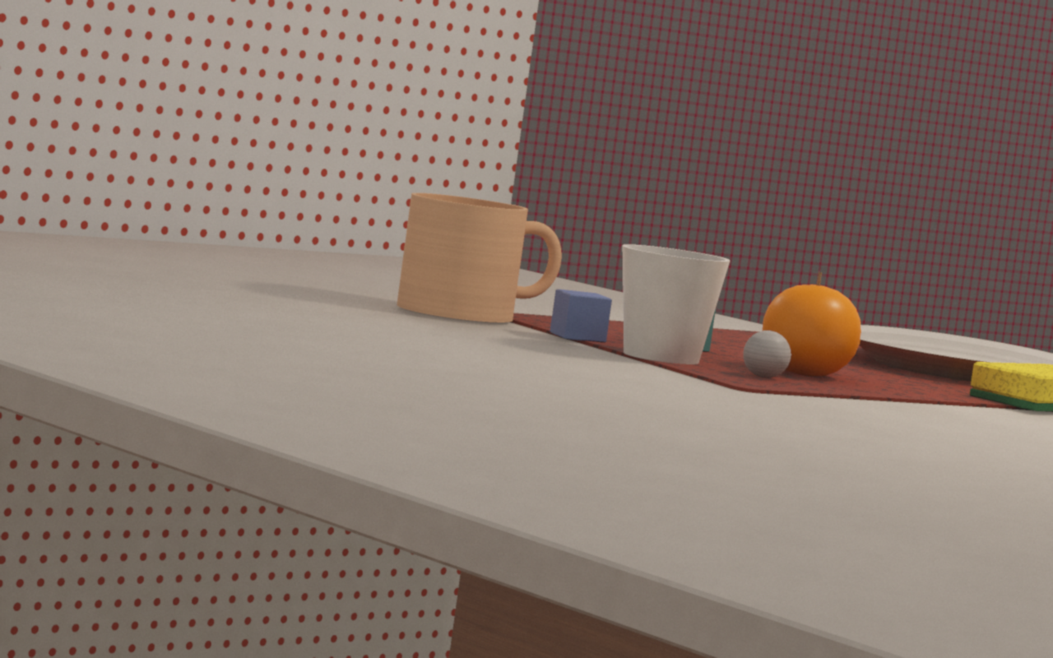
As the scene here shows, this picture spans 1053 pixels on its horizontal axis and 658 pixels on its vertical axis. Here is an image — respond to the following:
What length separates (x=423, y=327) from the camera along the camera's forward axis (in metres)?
2.168

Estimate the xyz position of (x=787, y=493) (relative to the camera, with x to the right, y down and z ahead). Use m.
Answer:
(0.141, 0.089, 1.584)

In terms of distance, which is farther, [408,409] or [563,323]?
[563,323]

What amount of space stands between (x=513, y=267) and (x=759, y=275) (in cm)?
439.5

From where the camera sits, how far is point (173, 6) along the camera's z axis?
2.550m

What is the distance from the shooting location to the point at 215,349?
1.870 meters

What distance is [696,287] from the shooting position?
2123 millimetres

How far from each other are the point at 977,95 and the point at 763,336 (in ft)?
15.988

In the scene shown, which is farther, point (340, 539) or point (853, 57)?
point (853, 57)

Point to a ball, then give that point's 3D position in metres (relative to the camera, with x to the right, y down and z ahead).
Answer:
(767, 354), at (0.172, 0.018, 2.101)

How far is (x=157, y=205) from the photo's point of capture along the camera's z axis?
8.446ft

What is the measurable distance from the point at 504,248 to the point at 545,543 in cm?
92.4

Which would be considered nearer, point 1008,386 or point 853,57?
point 1008,386

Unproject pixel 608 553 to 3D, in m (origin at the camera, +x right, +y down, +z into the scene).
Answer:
(0.037, 0.101, 1.323)

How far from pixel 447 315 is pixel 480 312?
0.084ft

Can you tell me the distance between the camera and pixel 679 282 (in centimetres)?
211.9

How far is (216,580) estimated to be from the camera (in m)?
2.686

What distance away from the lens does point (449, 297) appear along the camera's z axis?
2.238 metres

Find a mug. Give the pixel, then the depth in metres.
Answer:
[469,257], 2.235 metres
